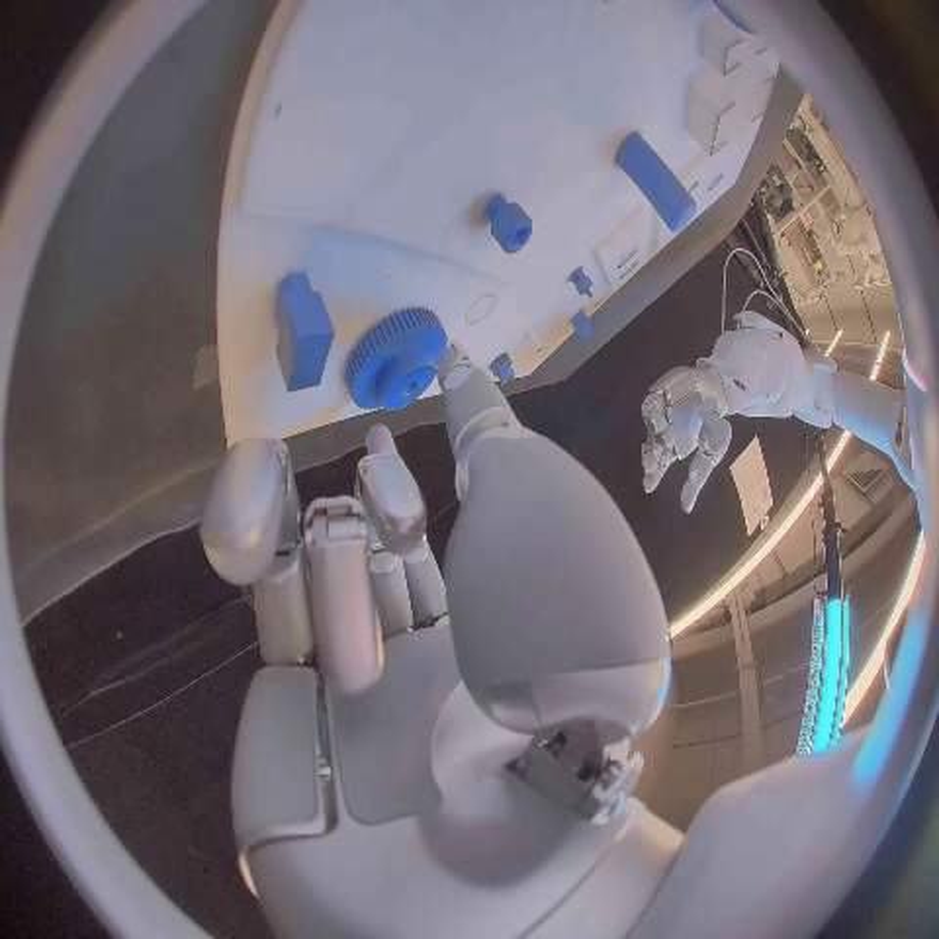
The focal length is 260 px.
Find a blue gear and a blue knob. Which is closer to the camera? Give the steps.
Blue gear: pixel (396, 360), depth ≈ 12.0 cm
Blue knob: pixel (509, 223), depth ≈ 6.6 cm
Comparison: 6.6 < 12.0
Closer to the camera: blue knob
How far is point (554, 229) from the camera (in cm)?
11.2
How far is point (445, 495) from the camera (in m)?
0.896
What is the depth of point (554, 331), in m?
0.289
